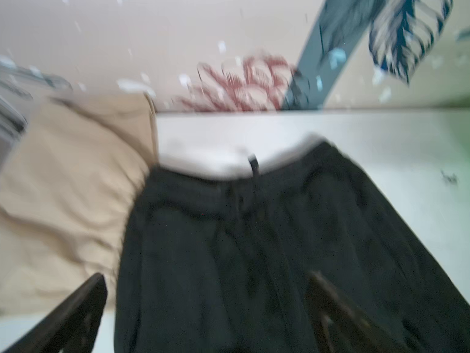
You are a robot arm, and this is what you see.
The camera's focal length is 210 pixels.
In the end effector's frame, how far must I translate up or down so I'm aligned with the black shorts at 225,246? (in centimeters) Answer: 14.0 centimeters down.
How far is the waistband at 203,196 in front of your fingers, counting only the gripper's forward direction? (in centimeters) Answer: 17.9 centimeters.
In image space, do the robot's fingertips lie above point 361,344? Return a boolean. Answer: True.
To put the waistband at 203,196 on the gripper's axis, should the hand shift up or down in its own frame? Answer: Down.
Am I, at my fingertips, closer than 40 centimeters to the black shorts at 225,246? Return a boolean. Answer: True
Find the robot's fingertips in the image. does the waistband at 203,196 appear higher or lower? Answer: Higher.
